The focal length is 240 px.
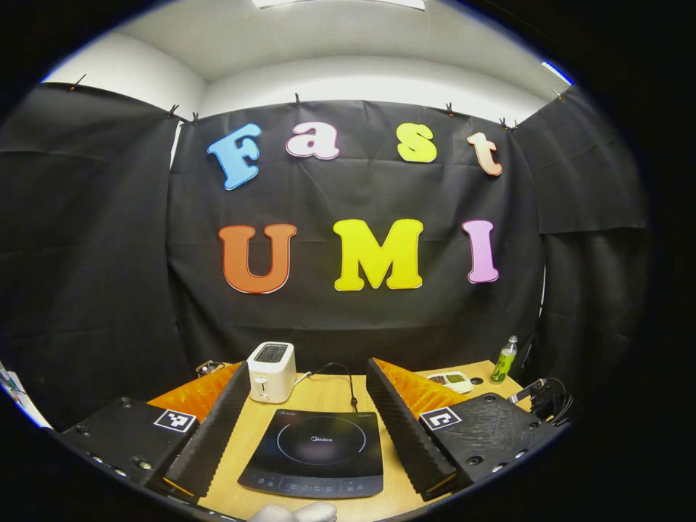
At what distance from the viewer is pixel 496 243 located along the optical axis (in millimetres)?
862

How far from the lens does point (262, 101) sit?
858mm

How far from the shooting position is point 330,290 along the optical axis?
839mm

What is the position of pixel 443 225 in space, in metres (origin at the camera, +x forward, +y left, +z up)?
(0.859, -0.383, 0.160)

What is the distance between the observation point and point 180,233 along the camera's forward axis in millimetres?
770

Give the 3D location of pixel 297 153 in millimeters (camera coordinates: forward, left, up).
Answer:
(825, 187, 495)

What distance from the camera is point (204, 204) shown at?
790 millimetres

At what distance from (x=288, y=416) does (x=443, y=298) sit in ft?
2.348

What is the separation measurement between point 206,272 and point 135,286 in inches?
11.98

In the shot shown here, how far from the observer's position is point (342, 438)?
14.73 inches

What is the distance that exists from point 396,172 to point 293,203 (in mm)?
426

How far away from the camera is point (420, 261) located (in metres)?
0.857

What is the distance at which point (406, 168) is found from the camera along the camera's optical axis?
84.8cm

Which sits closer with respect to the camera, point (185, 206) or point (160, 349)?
point (160, 349)

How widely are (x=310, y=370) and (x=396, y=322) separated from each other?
1.306 ft

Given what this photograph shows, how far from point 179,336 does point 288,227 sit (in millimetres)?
698

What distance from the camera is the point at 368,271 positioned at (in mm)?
848

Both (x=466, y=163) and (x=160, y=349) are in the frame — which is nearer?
(x=160, y=349)

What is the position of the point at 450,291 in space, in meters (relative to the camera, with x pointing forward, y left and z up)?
(0.857, -0.414, -0.135)

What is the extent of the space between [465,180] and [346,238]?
60.2 cm
